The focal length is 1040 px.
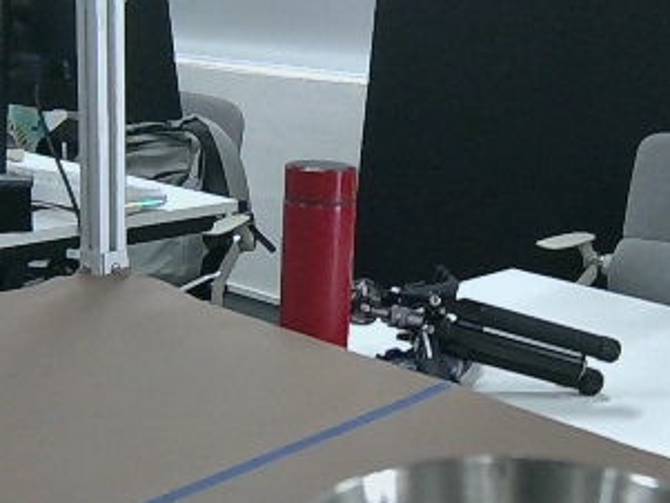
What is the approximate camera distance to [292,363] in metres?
0.770

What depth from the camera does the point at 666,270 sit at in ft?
7.282

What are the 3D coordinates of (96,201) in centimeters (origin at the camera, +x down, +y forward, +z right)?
(-4.4, 94.2, -21.0)

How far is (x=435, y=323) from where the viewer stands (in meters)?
0.979

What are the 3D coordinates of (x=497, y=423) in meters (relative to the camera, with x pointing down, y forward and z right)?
(0.114, 0.675, 0.108)

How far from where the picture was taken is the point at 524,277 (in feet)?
4.802

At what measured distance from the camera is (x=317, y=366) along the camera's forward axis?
76.7 cm

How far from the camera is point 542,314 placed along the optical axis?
127.5cm

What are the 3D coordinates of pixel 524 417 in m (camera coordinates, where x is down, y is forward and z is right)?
(0.112, 0.689, 0.128)

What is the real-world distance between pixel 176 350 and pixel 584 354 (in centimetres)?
42.1

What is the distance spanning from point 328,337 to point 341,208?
0.117 meters

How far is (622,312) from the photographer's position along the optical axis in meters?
1.307

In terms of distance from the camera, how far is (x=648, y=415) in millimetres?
973

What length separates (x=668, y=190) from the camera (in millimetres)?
2259
